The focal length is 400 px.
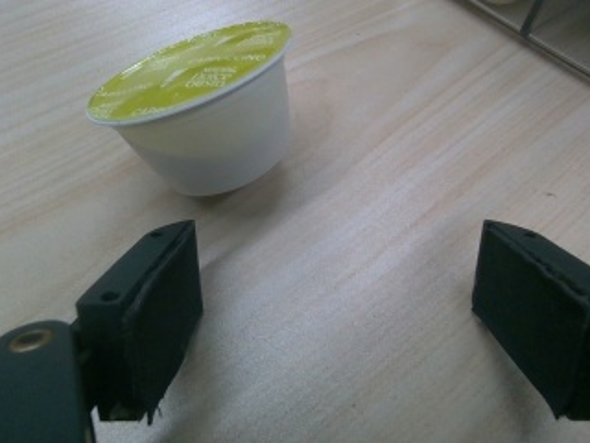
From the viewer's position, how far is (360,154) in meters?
0.132

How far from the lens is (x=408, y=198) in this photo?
0.406 feet

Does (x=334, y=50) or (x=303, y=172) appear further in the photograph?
(x=334, y=50)

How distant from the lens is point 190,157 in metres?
0.100

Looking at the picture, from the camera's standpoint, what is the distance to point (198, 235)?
11.8 centimetres

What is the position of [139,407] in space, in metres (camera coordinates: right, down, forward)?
(-0.026, 0.031, 0.066)

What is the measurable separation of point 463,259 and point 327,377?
0.168ft

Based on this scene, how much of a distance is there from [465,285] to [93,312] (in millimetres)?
92

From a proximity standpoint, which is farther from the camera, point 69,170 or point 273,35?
point 69,170

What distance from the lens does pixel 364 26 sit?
16.5 cm

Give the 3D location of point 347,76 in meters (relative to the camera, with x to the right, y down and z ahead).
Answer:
(0.020, -0.055, 0.150)

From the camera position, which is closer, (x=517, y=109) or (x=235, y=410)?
(x=235, y=410)

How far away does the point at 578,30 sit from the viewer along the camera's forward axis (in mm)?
161

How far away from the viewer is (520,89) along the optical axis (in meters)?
0.147

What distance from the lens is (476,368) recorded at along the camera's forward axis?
0.099 meters

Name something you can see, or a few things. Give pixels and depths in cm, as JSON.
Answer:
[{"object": "green-lidded coffee capsule", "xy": [205, 111], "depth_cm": 8.8}]

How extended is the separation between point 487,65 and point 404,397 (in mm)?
127

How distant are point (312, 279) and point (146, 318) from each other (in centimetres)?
5.3
